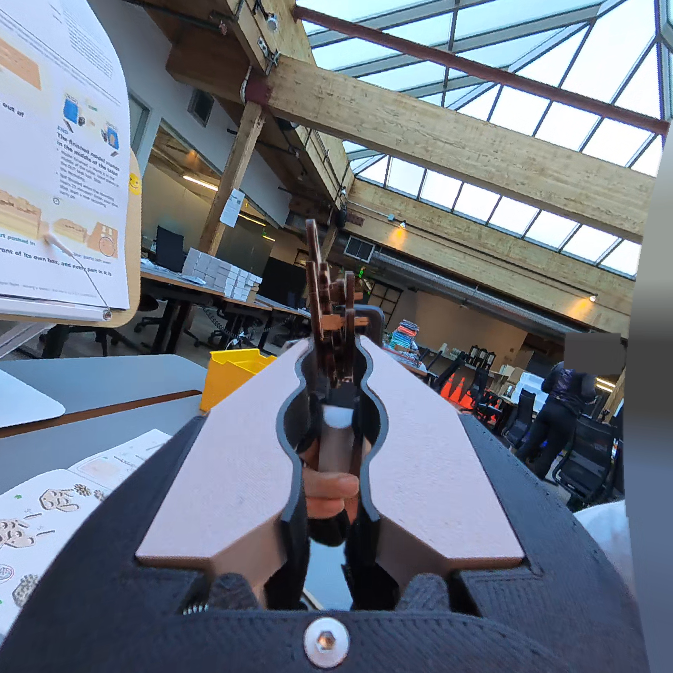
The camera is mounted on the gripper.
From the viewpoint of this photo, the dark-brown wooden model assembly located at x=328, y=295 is 0.14 m away.
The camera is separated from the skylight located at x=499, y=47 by 5.40 m.
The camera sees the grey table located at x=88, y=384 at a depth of 0.57 m.
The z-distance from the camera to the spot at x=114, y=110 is 0.48 m.
